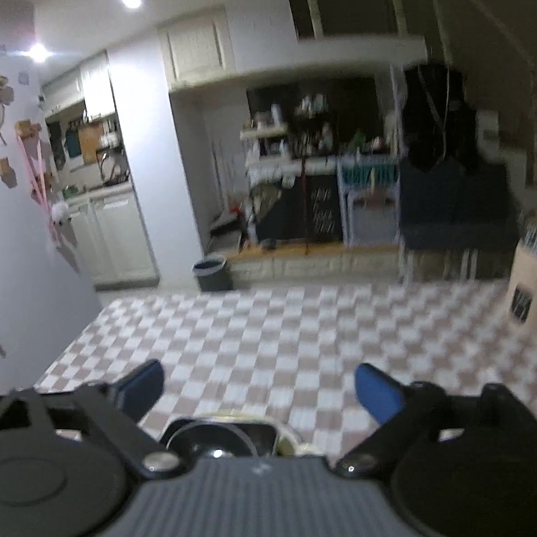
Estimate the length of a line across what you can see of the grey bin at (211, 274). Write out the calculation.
True size: about 24.4 cm
Edge pixels: (196, 280), (230, 271)
Size in pixels = sqrt((230 - 196)^2 + (280 - 271)^2) = 35 px
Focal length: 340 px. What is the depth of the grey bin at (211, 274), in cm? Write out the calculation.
Distance = focal length * true size / size in pixels = 340 * 24.4 / 35 = 237.0 cm
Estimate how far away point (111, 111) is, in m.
2.00
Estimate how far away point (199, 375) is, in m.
0.57
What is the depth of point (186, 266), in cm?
251.7
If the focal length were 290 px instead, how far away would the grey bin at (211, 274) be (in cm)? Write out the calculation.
Distance = focal length * true size / size in pixels = 290 * 24.4 / 35 = 202.2 cm
